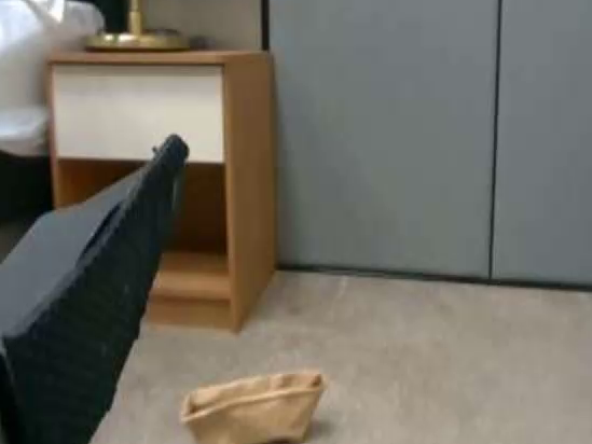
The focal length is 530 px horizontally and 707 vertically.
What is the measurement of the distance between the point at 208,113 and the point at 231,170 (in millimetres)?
94

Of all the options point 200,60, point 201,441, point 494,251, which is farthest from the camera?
point 494,251

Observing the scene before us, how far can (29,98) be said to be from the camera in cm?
110.1

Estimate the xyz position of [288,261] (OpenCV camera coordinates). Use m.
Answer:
(-0.016, 0.075, 1.394)

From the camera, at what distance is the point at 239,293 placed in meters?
1.128

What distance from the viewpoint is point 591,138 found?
1.111 m

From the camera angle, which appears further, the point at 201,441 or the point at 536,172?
the point at 536,172

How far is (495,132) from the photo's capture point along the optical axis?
117.3 centimetres

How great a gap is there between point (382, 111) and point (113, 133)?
1.931ft

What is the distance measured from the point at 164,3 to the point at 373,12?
1.732 ft

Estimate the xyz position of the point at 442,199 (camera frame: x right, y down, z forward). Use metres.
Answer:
(0.357, -0.040, 1.243)

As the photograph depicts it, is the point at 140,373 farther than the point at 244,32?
No

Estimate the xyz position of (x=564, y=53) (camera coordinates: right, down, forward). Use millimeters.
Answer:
(603, -285, 1092)

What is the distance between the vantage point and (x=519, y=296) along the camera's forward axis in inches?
46.35

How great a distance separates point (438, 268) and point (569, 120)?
1.349 feet

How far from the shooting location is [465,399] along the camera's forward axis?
0.852 meters

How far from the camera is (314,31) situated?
1.251 meters

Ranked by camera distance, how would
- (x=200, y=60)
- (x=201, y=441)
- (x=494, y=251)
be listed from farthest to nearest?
(x=494, y=251) → (x=200, y=60) → (x=201, y=441)

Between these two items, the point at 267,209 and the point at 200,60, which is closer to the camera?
the point at 200,60

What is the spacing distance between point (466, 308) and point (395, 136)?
349mm

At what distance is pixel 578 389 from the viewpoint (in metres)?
0.843

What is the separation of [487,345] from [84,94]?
87.9cm

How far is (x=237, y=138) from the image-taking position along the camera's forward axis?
1.079m
